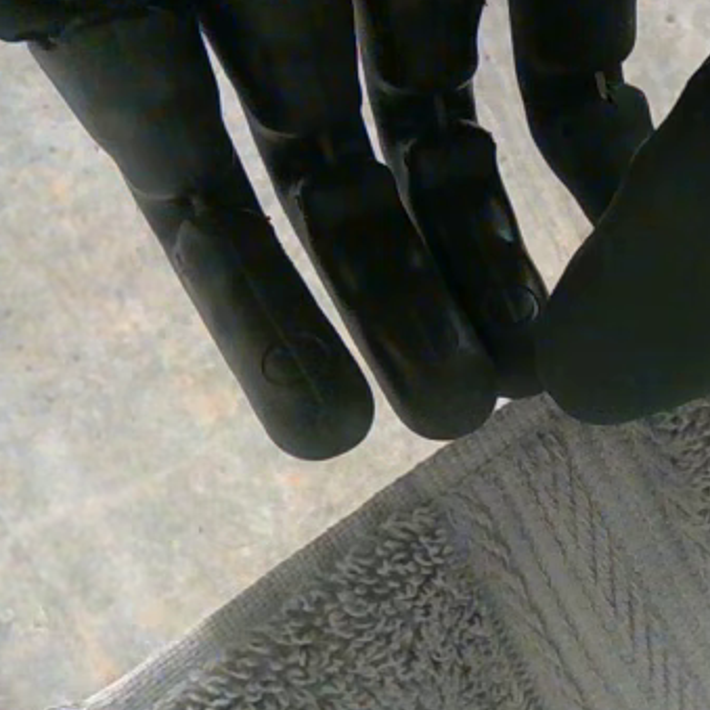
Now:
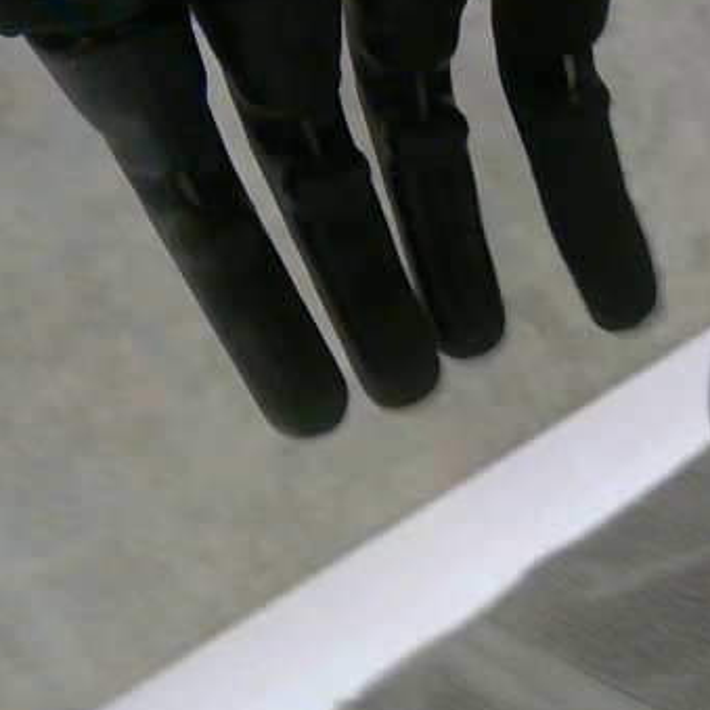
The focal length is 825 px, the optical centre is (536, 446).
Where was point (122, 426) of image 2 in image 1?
[191, 362]
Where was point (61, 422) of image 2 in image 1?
[132, 356]
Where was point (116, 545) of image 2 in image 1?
[184, 483]
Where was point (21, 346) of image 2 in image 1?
[93, 279]
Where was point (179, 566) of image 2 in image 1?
[246, 507]
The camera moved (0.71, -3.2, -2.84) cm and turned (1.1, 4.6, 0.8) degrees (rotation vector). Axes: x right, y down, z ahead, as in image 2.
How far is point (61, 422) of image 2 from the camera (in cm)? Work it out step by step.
Same point in image 1: (132, 356)
Lens distortion: small
Without the rotation = (132, 356) rotated by (-1.1, -4.6, -0.8) degrees = (46, 375)
Disparity in y = 375 - 422 = -47 px
Pixels from centre = 375 - 446 = -71 px
Depth = (focal length * move down - pixels from centre * move ahead) / disparity = (825 * (-3.2) - (-71) * (-2.84)) / (-47) = (-2640 - 201.64) / (-47) = -2841.64 / (-47) = 60.5 cm
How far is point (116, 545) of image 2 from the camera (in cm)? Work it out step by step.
Same point in image 1: (184, 483)
Lens distortion: small
Without the rotation = (184, 483) rotated by (-1.1, -4.6, -0.8) degrees = (103, 506)
Disparity in y = 506 - 545 = -39 px
Pixels from centre = 506 - 446 = 60 px
Depth = (focal length * move down - pixels from centre * move ahead) / disparity = (825 * (-3.2) - 60 * (-2.84)) / (-39) = (-2640 - (-170.4)) / (-39) = -2469.6 / (-39) = 63.3 cm
